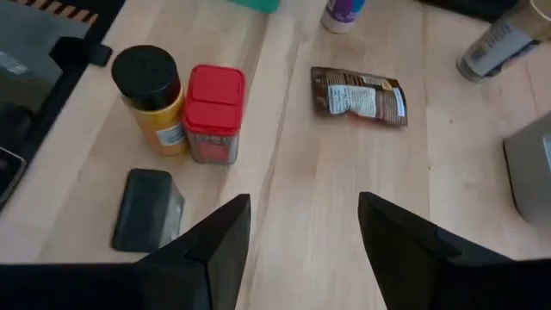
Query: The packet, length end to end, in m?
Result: 0.12
